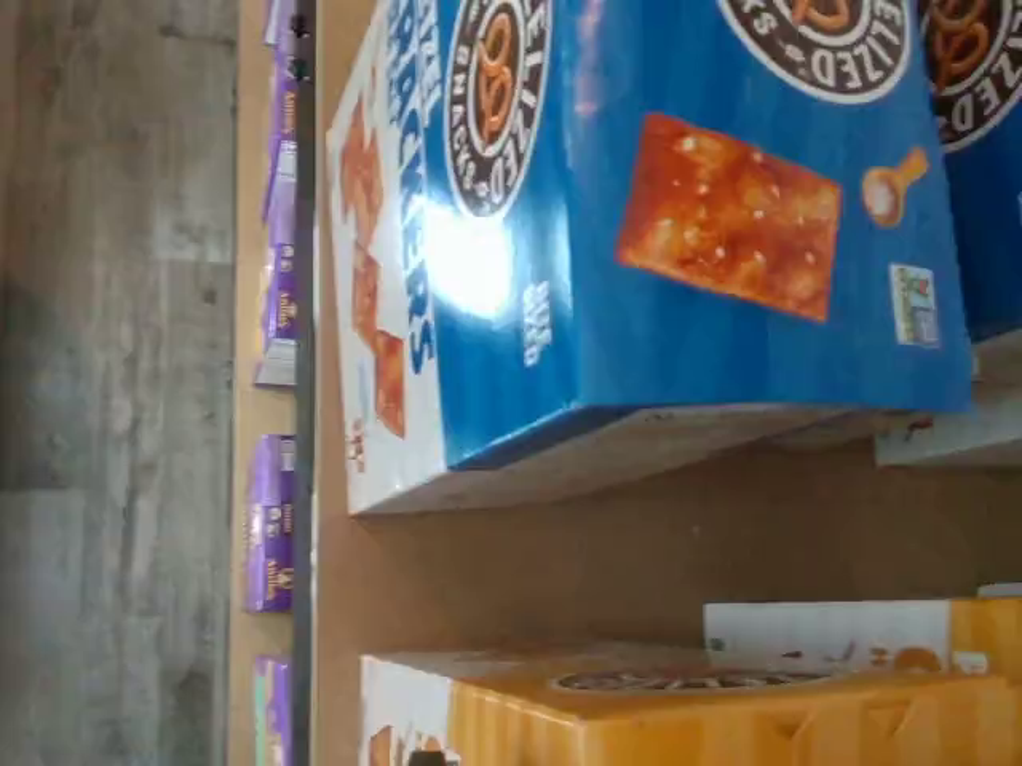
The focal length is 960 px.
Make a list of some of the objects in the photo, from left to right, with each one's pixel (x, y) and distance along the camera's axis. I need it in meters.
purple snack box: [270, 506]; 0.760 m
purple snack box: [272, 675]; 0.798 m
purple snack box: [278, 329]; 0.794 m
purple snack box: [280, 195]; 0.818 m
blue cracker box: [580, 246]; 0.141 m
yellow snack box: [966, 635]; 0.237 m
blue cracker box: [973, 48]; 0.222 m

